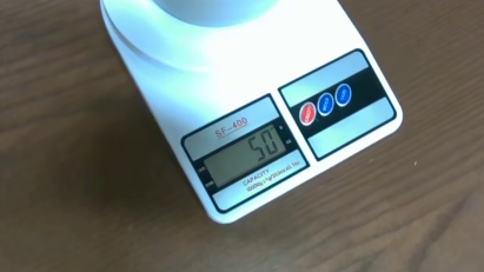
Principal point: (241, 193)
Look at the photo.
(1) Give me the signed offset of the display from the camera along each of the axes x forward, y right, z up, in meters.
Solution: (0.248, 0.011, 0.028)
